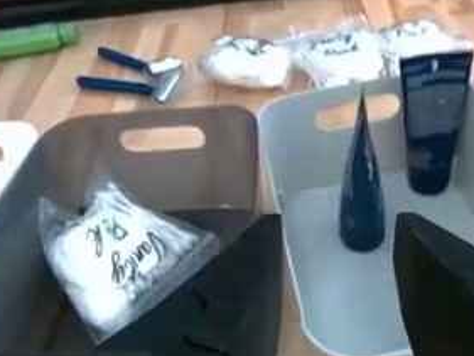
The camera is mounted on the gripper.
<question>To touch the dark blue tube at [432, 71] and then the white packet at [245, 61], should the gripper travel to the right or left?</question>
<answer>left</answer>
<question>Panning a tight window horizontally from the white packet at [245, 61] toward the dark blue tube: is that a pan to the right or left?</question>
<answer>right</answer>
<question>If the camera's far clipping plane were pulled steadily inward, which of the white packet at [245, 61] or the dark blue tube would get clipped first?</question>
<answer>the white packet</answer>
<question>Would a student be correct in claiming the camera is closer to the white packet at [245, 61] than to the dark blue tube?</question>
<answer>no</answer>
